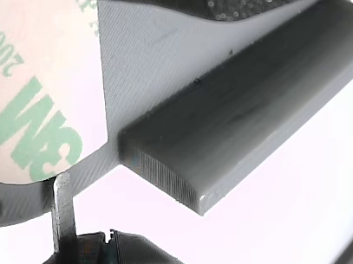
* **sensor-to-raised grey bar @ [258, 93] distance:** 13 centimetres
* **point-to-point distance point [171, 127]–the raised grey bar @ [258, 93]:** 2 centimetres
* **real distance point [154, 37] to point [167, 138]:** 2 centimetres
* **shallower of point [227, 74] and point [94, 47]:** point [94, 47]
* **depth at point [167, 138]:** 12 centimetres
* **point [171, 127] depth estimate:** 12 centimetres
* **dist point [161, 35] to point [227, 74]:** 3 centimetres
